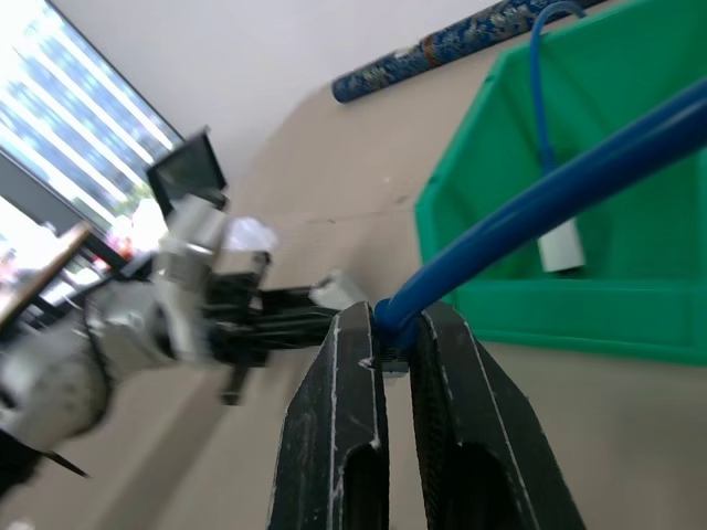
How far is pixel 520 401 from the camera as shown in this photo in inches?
2.56

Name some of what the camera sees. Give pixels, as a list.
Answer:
- blue cable (530, 199)

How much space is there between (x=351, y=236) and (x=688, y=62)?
0.24m

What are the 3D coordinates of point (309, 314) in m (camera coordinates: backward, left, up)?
(-0.264, 0.023, -0.029)

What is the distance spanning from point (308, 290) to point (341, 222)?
13.3 centimetres

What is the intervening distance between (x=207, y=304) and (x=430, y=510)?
216mm

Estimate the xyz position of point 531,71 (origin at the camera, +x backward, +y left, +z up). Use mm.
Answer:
(-236, -101, 107)

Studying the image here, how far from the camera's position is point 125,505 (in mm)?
305

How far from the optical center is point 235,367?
276 mm

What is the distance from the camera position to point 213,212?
0.24m

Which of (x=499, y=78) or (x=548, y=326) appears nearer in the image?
(x=548, y=326)

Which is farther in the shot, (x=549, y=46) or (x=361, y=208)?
(x=361, y=208)

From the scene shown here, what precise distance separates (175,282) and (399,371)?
0.18 metres

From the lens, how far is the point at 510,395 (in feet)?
0.21

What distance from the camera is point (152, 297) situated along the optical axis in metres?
0.27

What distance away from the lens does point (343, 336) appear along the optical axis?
0.08 meters

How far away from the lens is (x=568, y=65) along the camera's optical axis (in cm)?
24.0

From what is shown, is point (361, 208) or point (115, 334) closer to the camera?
point (115, 334)
